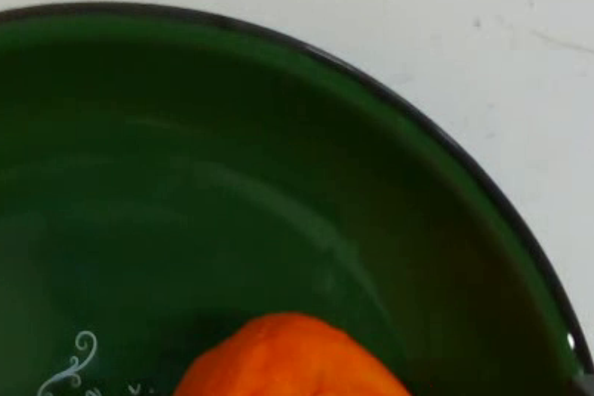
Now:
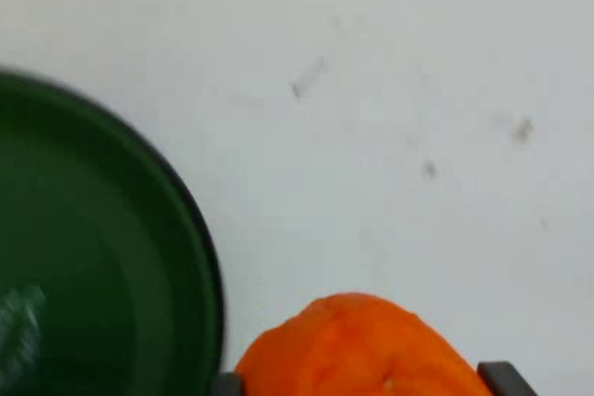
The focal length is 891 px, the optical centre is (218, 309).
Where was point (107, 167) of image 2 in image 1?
[361, 185]
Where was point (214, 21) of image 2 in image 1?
out of view
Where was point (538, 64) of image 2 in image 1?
out of view
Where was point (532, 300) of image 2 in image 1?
out of view
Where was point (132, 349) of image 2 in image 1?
out of view
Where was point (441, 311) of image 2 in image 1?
out of view
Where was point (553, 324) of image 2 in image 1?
out of view
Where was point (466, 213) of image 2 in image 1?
out of view
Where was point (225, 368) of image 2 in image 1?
out of view
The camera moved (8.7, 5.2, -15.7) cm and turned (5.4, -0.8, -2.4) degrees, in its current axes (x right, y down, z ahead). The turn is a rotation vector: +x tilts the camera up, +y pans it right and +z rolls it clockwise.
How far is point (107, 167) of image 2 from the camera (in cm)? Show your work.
Same point in image 1: (361, 185)
Lens distortion: small
Corrected for the turn = (361, 185) rotated by (-5.4, 0.8, 2.4) degrees = (376, 276)
Shift in x = 376 - 107 = 269 px
Pixels from centre = 376 - 218 = 158 px
Depth = (focal length * move right - pixels from centre * move ahead) / shift = (891 * 8.7 - 158 * (-15.7)) / 269 = (7751.7 - (-2480.6)) / 269 = 10232.3 / 269 = 38.0 cm
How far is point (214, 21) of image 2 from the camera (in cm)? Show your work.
Same point in image 1: out of view, so can't triangulate
Depth by eye: about 41.7 cm
